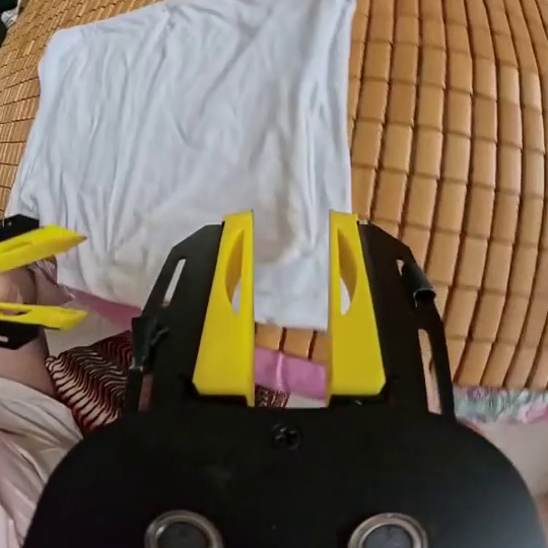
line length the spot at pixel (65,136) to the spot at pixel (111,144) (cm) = 10
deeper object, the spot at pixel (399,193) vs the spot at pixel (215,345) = spot at pixel (399,193)
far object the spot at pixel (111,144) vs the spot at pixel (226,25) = spot at pixel (111,144)
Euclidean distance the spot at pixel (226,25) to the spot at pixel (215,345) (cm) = 33
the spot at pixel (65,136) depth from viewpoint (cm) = 30
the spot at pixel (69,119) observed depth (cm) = 30
